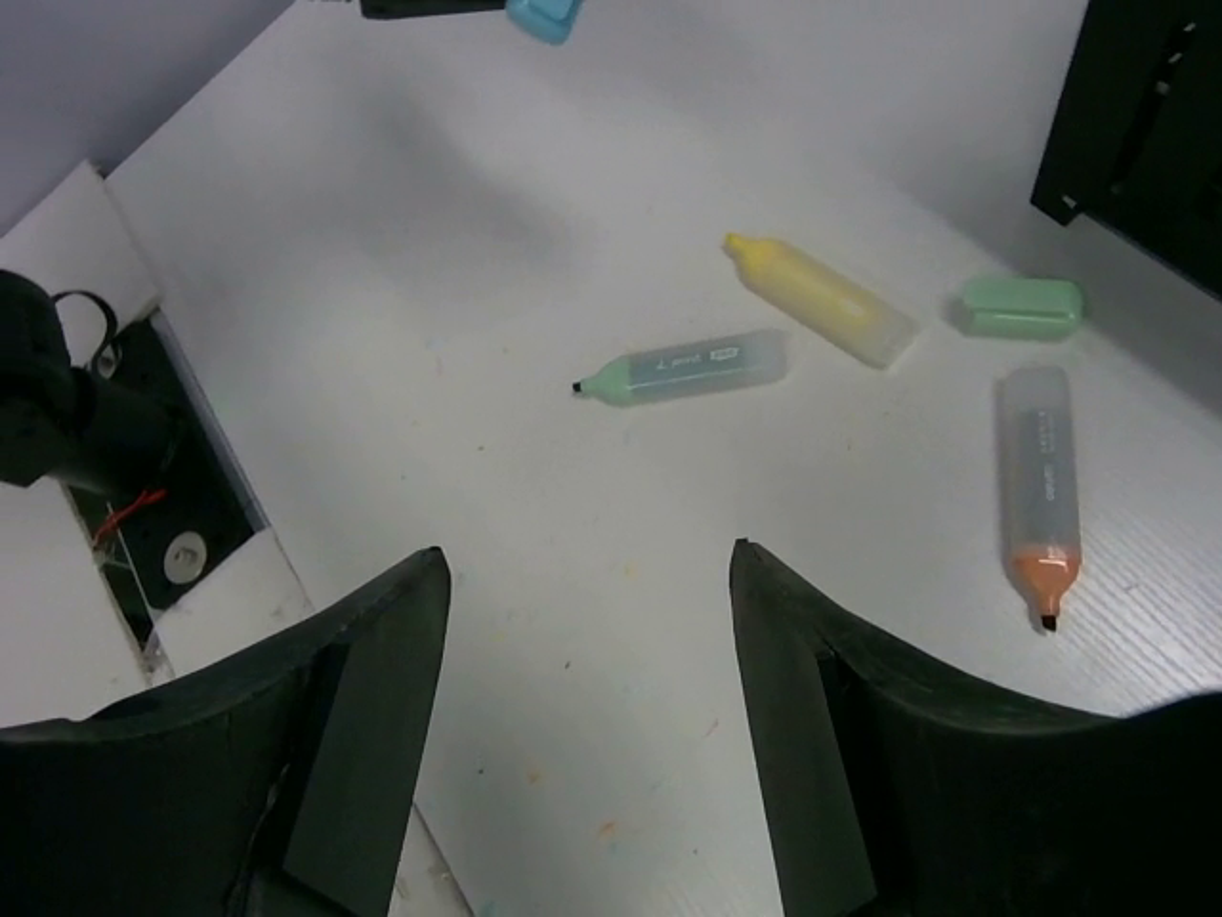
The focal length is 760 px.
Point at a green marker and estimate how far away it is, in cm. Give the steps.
Location: (739, 362)
Endpoints: (573, 391), (784, 353)
Apparent size = √((784 − 573)² + (391 − 353)²) = 214 px
True size ≈ 10.2 cm
Distance = focal length × true size ÷ apparent size = 760 × 10.2 ÷ 214 = 36.2 cm
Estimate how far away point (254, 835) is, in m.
0.070
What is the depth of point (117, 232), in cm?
54.7
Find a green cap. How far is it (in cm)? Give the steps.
Location: (1003, 306)
Endpoints: (1023, 279), (1023, 339)
Apparent size = 339 − 279 = 60 px
True size ≈ 2.4 cm
Distance = focal length × true size ÷ apparent size = 760 × 2.4 ÷ 60 = 30.4 cm
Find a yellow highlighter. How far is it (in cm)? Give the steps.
Location: (778, 272)
Endpoints: (800, 320), (831, 270)
Apparent size = √((831 − 800)² + (320 − 270)²) = 59 px
True size ≈ 2.7 cm
Distance = focal length × true size ÷ apparent size = 760 × 2.7 ÷ 59 = 34.8 cm
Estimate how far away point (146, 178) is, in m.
0.561
